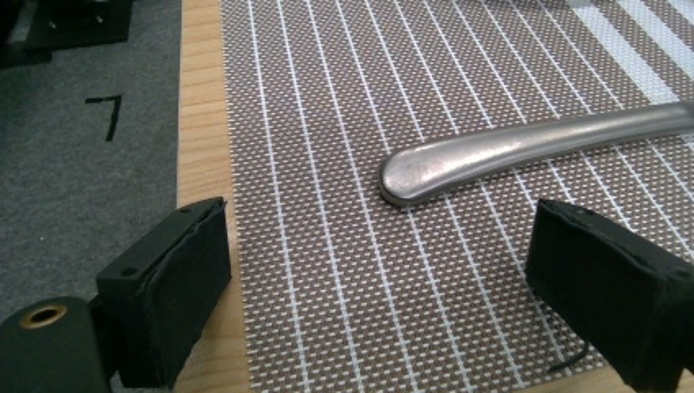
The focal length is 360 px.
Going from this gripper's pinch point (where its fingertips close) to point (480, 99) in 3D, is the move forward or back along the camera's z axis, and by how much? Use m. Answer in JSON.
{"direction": "forward", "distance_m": 0.018}

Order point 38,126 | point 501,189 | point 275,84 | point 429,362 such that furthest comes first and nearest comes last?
point 38,126, point 275,84, point 501,189, point 429,362

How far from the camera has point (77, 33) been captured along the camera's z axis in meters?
1.08

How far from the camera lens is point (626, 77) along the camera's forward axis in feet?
0.45

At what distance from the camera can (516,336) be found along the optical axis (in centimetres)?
9.2

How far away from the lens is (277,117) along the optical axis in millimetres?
127

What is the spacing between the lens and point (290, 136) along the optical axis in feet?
0.40

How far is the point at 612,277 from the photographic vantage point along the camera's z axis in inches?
2.54

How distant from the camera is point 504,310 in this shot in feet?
0.31

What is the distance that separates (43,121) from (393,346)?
1.23 meters

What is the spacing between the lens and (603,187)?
11.4cm

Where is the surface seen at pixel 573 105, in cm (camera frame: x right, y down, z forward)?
(8.4, -3.3, 13.0)

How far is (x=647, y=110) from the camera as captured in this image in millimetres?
123

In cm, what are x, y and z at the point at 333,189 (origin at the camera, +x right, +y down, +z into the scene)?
(-0.4, -0.2, 11.3)

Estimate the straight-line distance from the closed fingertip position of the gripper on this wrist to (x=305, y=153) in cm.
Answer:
3.3

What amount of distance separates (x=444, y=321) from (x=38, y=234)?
101.9cm

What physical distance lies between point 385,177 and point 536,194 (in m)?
0.05

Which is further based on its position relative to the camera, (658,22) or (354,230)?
(658,22)

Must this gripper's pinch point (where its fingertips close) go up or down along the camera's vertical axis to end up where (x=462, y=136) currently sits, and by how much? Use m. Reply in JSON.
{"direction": "up", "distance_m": 0.027}

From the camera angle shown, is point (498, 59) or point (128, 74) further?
point (128, 74)

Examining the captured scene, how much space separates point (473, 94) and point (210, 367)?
124mm

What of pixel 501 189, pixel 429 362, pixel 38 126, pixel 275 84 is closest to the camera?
pixel 429 362

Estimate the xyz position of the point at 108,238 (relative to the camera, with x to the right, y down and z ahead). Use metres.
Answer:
(-0.538, 0.095, 0.800)

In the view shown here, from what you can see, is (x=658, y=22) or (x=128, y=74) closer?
(x=658, y=22)

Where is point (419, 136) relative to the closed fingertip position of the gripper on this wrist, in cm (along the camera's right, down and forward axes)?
(1.6, -2.8, 0.9)

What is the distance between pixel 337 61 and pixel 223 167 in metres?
0.06

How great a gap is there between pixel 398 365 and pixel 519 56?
126 mm
